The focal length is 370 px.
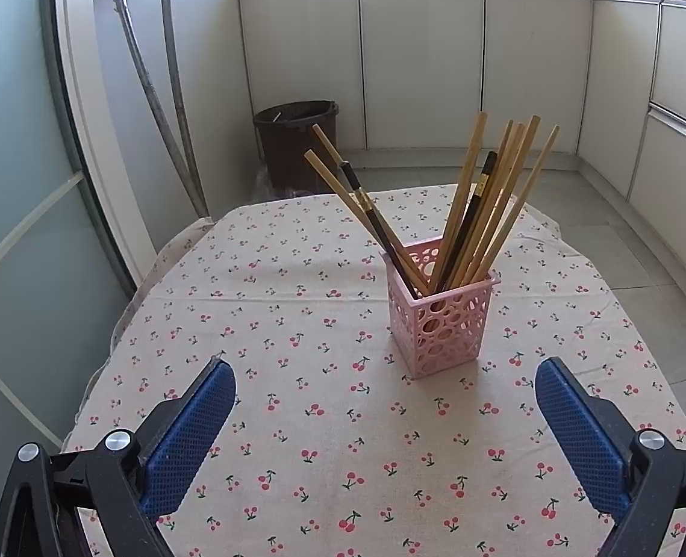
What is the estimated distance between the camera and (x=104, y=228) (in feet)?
1.370

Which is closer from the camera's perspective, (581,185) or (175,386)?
(175,386)

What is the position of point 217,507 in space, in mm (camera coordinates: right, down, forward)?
(-104, 181, 242)

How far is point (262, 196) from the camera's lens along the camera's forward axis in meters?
1.074

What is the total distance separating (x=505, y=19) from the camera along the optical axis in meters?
0.884

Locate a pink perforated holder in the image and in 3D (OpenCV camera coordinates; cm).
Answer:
[440, 319], at (7.6, 3.3, 28.4)

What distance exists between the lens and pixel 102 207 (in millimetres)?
400

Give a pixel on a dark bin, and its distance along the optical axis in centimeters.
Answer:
(297, 137), 95.6 centimeters

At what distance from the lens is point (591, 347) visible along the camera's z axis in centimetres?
31.4

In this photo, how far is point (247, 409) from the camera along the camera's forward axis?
0.317 m

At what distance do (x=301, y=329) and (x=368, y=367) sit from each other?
89 mm

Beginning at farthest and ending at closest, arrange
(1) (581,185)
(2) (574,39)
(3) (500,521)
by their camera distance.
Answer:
(1) (581,185), (2) (574,39), (3) (500,521)

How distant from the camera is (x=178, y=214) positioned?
78.2 cm

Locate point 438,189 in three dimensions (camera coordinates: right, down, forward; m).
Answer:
(0.157, -0.148, 0.589)

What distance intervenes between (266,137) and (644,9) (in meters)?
1.153

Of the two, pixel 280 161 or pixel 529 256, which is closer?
pixel 529 256

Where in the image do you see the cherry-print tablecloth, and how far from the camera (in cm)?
(327, 439), 28.8 cm

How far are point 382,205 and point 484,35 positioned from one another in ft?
2.773

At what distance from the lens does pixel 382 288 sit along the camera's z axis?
0.428 m

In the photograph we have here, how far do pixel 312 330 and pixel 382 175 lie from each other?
98.5 cm
